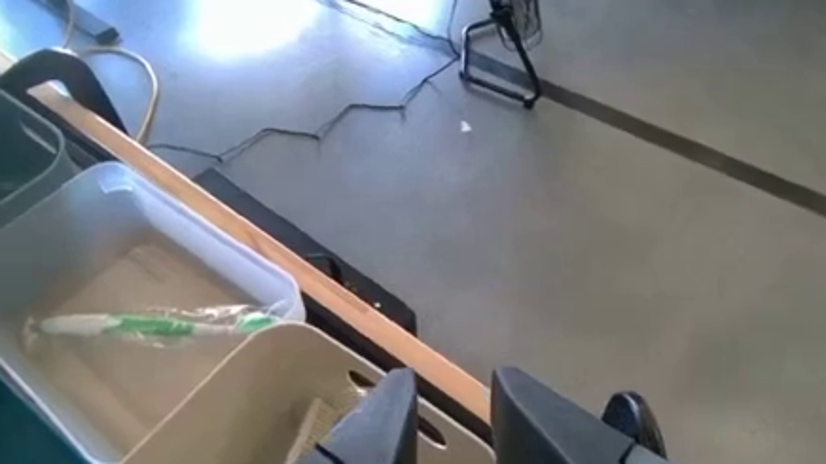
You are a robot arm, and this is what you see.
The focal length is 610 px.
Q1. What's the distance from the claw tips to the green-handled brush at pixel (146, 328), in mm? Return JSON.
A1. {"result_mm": 300}

